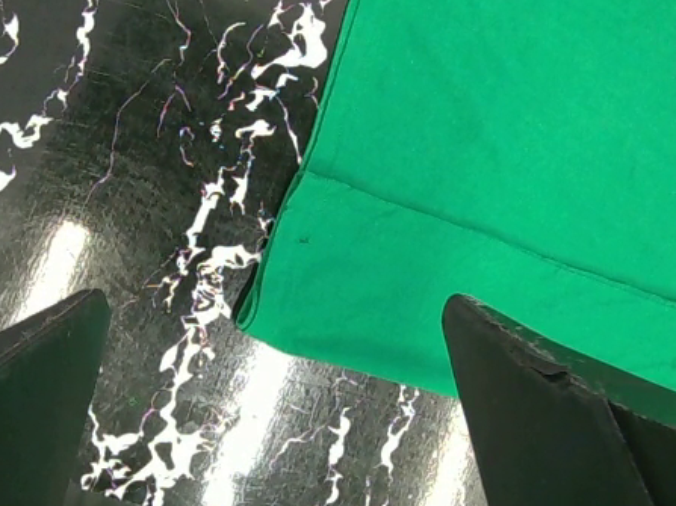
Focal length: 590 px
Along the direction of approach, how far does the green cloth @ (x=539, y=142) lie ahead of the tips (cm)? Use a full sentence.
In the pointing direction, the distance still to close between the jaws and the green cloth @ (x=539, y=142) is 21.6 cm.
In image terms, is the green cloth @ (x=539, y=142) left of the end effector? (yes/no)
no
